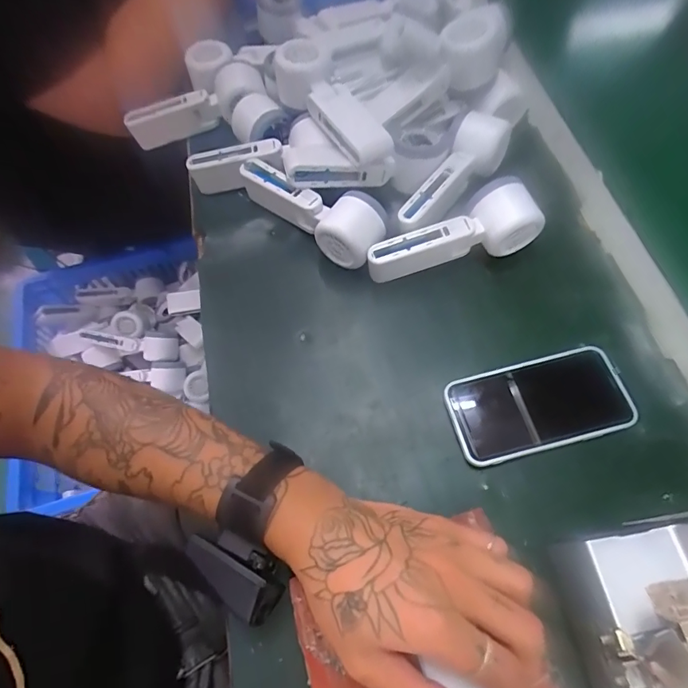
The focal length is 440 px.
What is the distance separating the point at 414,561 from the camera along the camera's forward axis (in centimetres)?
24.8

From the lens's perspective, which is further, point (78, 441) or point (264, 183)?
point (264, 183)

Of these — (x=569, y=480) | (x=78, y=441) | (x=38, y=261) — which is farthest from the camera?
(x=38, y=261)

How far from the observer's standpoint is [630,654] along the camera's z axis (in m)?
0.24

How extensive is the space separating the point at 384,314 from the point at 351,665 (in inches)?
10.67

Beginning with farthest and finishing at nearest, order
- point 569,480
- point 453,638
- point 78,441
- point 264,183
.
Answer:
point 264,183
point 569,480
point 78,441
point 453,638

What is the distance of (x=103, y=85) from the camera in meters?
0.49

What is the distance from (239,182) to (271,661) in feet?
1.40

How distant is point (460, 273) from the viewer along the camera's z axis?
425 millimetres

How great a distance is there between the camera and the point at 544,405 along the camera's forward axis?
14.60 inches

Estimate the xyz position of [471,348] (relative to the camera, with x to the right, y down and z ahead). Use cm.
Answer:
(11.2, 0.4, 39.0)

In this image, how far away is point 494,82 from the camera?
1.496 ft

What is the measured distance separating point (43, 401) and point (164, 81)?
1.120ft

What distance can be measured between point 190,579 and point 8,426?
25.8 centimetres

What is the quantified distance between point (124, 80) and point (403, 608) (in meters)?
0.54

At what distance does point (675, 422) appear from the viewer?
355mm

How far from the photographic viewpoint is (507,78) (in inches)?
18.22

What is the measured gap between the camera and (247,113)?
0.46 meters

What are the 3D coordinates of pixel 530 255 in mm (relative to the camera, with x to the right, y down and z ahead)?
(179, -85, 427)

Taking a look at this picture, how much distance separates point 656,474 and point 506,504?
11.5cm

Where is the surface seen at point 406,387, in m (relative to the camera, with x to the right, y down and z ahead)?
(0.055, 0.038, 0.386)

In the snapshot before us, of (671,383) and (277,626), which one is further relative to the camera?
(671,383)

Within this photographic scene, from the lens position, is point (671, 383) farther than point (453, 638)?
Yes
